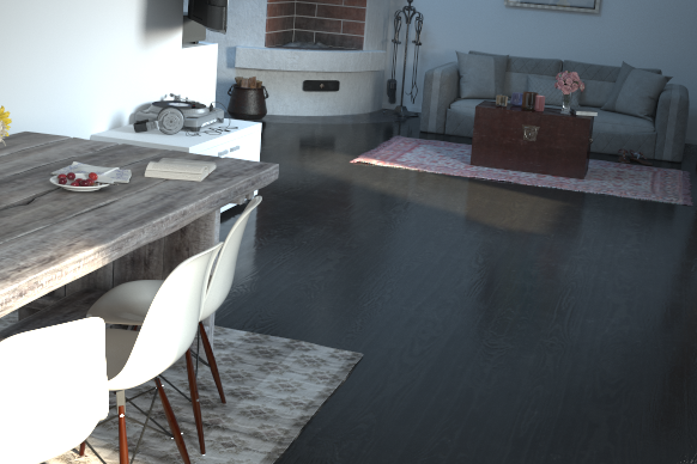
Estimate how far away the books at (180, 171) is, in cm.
385.5
